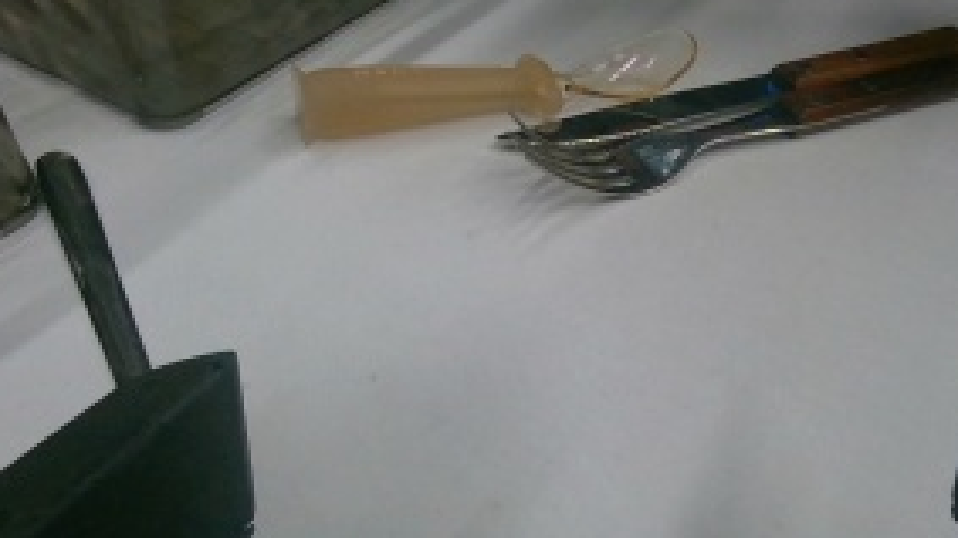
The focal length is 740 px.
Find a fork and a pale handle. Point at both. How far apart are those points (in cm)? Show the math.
Fork: pixel (627, 167), depth ≈ 21.4 cm
Pale handle: pixel (363, 99), depth ≈ 20.7 cm
Difference in the image plane ≈ 7.8 cm
Depth difference = 21.4 - 20.7 = 0.7 cm
Distance = sqrt(difference in the image plane^2 + depth difference^2) = sqrt(7.8^2 + 0.7^2) = 7.8 cm
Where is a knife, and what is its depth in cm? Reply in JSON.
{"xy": [722, 99], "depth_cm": 24.0}
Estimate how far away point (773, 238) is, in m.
0.205
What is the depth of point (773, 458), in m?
0.157
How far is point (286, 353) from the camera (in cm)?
16.1
